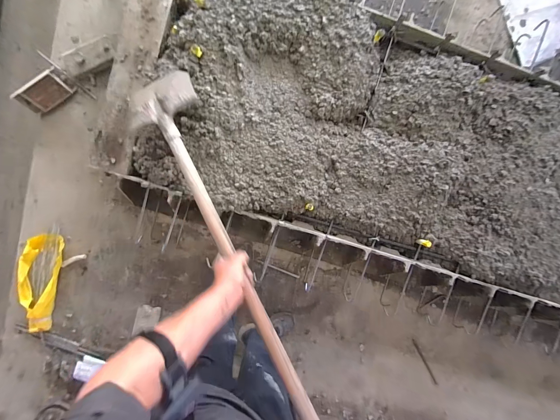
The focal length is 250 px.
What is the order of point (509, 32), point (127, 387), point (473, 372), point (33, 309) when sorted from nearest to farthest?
point (127, 387) → point (33, 309) → point (509, 32) → point (473, 372)

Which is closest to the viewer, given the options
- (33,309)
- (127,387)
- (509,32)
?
(127,387)

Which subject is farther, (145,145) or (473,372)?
(473,372)

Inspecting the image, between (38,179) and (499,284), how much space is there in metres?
2.06

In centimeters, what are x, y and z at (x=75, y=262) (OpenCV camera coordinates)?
(-92.5, 23.6, 110.3)

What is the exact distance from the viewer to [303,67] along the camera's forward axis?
0.91m

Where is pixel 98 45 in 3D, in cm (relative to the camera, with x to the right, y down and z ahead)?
(-72.7, -65.8, 97.2)

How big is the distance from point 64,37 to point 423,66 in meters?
1.45

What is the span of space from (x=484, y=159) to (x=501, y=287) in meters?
0.56

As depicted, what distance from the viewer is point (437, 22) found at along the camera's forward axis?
1.13 m

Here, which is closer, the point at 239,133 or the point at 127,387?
the point at 127,387

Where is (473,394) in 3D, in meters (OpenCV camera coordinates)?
(1.042, 0.995, 1.372)

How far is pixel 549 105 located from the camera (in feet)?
3.35

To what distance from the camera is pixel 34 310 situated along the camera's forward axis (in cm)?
106.2

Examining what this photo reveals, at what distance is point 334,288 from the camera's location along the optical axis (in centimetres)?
123.5

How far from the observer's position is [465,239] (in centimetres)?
105.8

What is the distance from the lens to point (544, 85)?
1027 mm

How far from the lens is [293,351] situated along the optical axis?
1.25 meters

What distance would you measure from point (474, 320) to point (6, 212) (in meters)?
2.61

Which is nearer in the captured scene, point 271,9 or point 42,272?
point 271,9

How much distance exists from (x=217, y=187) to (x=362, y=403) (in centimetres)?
135.7

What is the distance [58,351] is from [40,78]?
1.21 m

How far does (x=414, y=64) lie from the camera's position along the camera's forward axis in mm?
985
